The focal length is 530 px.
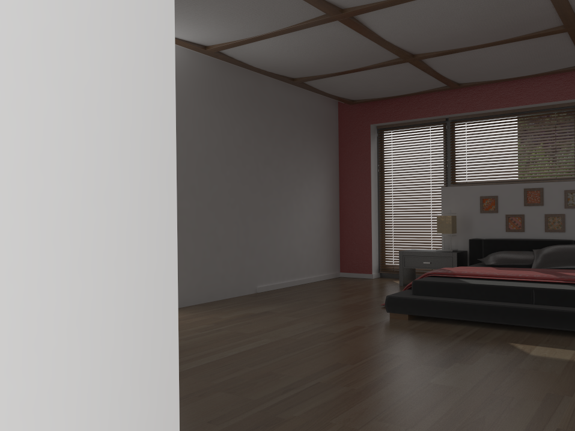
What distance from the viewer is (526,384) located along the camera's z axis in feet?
8.66

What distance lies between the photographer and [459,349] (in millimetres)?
3346

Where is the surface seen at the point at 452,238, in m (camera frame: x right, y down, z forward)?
(2.02, 0.29, 6.55)

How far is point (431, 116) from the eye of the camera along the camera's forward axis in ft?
22.3

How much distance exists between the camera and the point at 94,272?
0.50 metres

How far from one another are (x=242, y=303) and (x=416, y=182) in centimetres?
311

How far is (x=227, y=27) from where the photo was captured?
417 cm

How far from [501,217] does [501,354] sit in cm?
334

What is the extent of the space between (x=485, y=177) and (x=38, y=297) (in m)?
6.72

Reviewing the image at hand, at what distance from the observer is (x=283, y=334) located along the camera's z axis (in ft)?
12.6

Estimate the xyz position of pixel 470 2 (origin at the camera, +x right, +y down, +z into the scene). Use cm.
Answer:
(129, -151, 379)

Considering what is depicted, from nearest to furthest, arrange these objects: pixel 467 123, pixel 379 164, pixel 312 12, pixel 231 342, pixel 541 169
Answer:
1. pixel 231 342
2. pixel 312 12
3. pixel 541 169
4. pixel 467 123
5. pixel 379 164

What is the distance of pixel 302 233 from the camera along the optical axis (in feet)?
22.2

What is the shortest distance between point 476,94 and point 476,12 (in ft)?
8.80

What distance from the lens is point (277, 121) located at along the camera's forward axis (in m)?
6.38

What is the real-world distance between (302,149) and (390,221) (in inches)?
63.3

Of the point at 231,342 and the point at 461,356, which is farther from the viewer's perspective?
the point at 231,342

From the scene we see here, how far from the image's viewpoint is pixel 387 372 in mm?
2867

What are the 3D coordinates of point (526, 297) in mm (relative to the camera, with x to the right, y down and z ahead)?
(1748, 599, 3922)

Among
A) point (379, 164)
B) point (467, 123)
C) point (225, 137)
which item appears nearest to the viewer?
point (225, 137)

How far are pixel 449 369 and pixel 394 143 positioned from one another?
190 inches

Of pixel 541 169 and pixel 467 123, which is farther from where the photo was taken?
pixel 467 123

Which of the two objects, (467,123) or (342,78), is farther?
(467,123)
